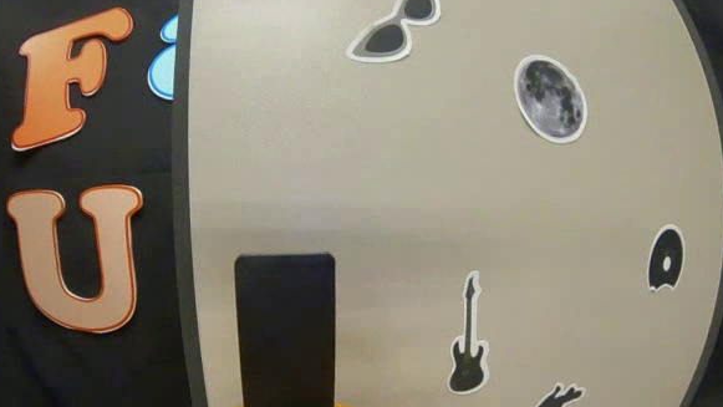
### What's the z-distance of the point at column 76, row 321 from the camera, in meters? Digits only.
0.624

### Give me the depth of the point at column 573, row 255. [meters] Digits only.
0.209

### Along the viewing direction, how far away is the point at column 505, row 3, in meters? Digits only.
0.205

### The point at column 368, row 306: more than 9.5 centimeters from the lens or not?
yep

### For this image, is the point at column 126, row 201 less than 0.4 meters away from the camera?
nope

